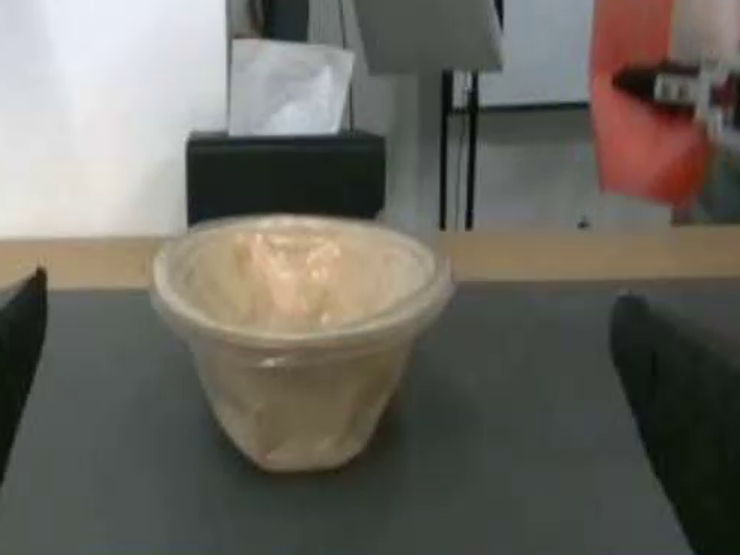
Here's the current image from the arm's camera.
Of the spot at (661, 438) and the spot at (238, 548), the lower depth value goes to the spot at (661, 438).
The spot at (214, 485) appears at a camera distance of 34.1 centimetres.
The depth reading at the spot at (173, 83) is 86.0 centimetres.
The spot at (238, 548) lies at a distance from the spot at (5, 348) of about 20.5 centimetres.
